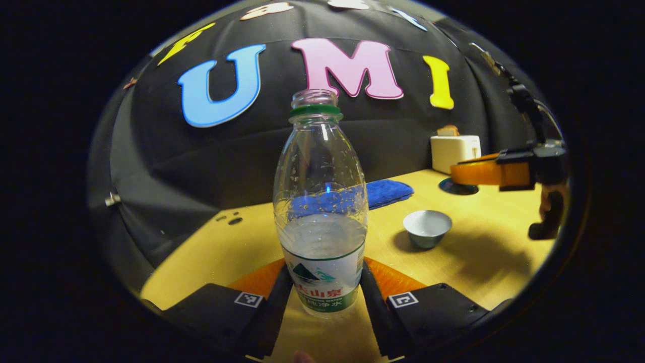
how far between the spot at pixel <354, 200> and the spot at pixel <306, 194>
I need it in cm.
It comes to 2.7 centimeters.
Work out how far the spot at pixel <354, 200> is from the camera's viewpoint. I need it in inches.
Close to 3.6 inches.
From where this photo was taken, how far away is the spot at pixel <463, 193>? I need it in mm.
Approximately 357 millimeters.
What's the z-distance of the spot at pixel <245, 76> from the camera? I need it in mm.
Close to 346 millimeters.
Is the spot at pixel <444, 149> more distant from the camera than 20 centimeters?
yes
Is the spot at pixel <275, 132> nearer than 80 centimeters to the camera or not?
yes
